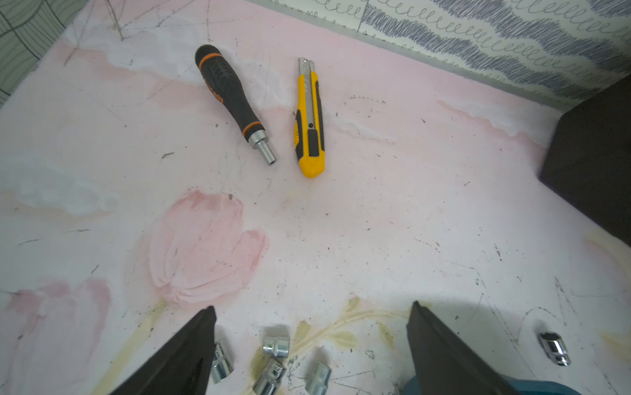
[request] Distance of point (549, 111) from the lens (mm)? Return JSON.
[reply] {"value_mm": 377}
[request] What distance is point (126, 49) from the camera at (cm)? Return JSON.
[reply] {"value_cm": 28.2}
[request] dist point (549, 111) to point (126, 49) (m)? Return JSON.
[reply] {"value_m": 0.632}
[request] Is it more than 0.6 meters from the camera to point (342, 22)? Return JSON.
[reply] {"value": false}
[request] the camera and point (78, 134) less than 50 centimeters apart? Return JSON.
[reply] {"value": true}
